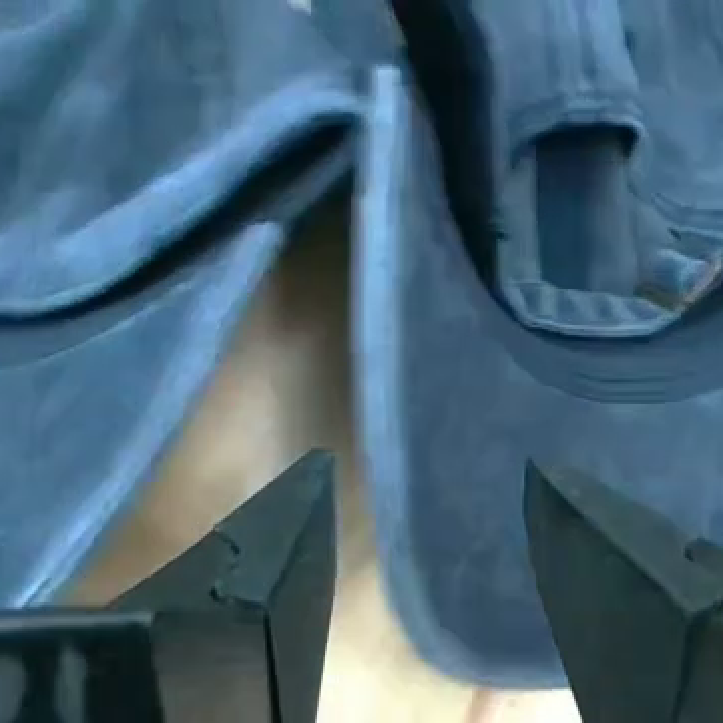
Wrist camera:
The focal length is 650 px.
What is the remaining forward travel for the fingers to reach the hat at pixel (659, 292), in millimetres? 93 mm forward.
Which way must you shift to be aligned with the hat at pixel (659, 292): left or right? The answer is right.
